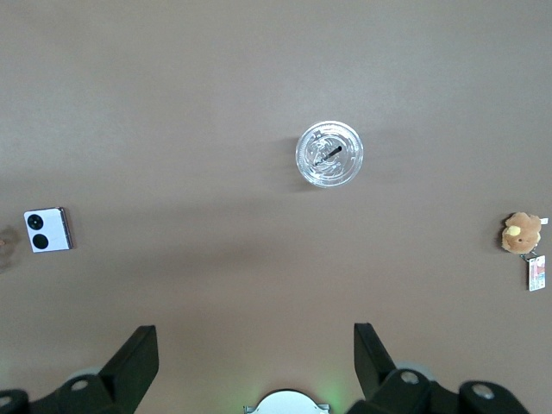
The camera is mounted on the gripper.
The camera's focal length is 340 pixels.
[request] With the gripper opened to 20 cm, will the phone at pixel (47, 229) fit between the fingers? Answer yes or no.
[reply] yes
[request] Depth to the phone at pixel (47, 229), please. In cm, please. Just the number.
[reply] 64.9
